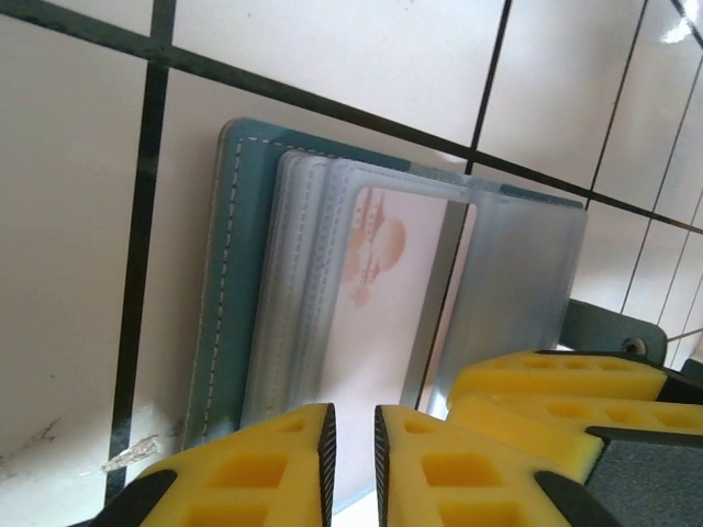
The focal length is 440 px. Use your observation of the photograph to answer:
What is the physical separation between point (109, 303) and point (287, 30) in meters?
0.068

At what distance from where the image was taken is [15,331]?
7.6 cm

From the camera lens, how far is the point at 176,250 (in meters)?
0.091

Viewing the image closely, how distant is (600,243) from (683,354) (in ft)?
1.069

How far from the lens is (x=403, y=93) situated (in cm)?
11.8

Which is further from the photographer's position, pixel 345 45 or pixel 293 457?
pixel 345 45

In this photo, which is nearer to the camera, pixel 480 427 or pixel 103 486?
pixel 103 486

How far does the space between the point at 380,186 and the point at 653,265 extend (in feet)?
0.960

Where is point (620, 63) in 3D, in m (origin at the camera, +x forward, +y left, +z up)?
(0.192, -0.121, 0.091)

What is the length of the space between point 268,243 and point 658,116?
0.820 ft

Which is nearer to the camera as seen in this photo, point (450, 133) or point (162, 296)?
point (162, 296)

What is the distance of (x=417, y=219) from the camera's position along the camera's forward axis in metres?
0.107

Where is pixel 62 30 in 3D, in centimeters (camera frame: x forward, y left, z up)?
(7.0, 4.6, 3.8)

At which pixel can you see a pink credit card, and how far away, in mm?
(385, 275), 105 mm

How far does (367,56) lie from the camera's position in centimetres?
10.8

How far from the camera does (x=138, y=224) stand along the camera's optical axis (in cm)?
8.5

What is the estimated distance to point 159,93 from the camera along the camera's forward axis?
81 mm

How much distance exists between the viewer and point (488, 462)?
0.068 meters
